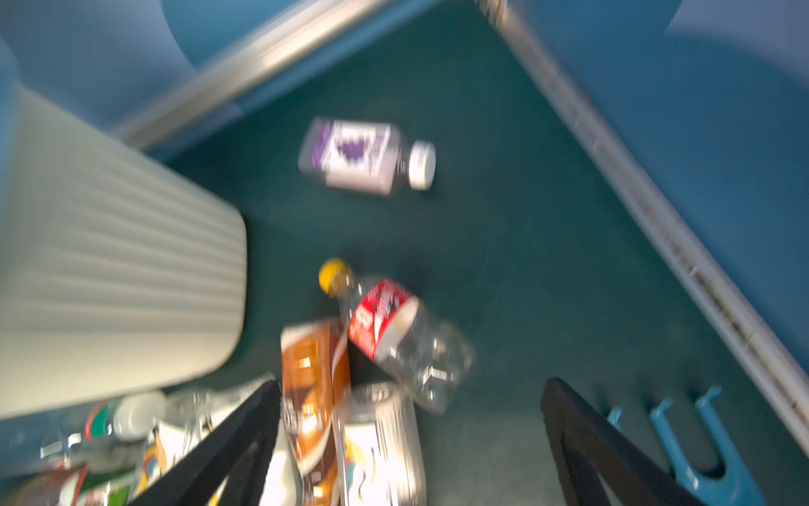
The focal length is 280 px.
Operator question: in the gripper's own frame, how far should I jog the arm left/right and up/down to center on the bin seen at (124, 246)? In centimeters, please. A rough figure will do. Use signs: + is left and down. +22, +2
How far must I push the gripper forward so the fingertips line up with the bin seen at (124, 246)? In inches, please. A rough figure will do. 5
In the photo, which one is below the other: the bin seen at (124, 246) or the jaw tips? the jaw tips
